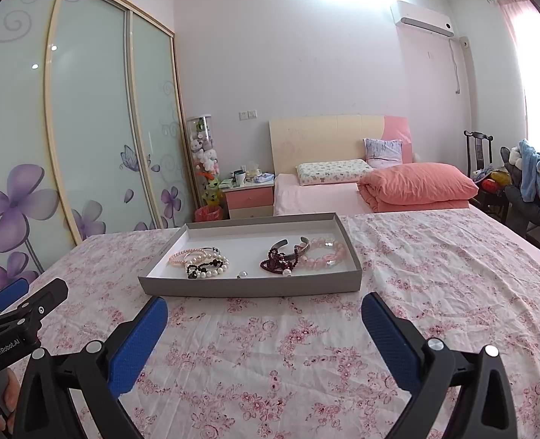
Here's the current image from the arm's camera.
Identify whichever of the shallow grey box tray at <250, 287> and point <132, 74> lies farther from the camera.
Point <132, 74>
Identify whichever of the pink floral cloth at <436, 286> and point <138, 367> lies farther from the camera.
The pink floral cloth at <436, 286>
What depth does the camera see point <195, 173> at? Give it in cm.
219.2 cm
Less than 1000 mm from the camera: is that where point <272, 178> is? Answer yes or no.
No
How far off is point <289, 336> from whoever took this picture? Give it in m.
0.234 m
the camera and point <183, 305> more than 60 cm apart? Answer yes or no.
No
